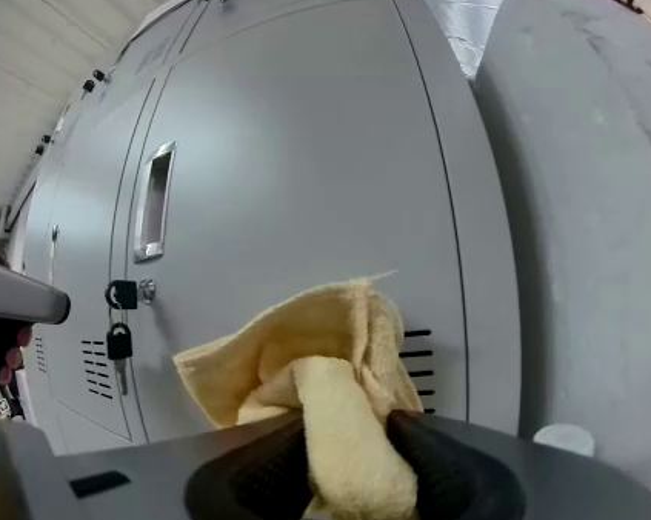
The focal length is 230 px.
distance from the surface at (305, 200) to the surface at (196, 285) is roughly 0.094 meters
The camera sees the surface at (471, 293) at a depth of 0.107 meters.
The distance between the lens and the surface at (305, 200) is 0.141 meters.
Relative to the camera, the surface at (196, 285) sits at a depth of 0.154 meters.
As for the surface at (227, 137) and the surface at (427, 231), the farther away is the surface at (227, 137).
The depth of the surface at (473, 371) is 0.099 meters.
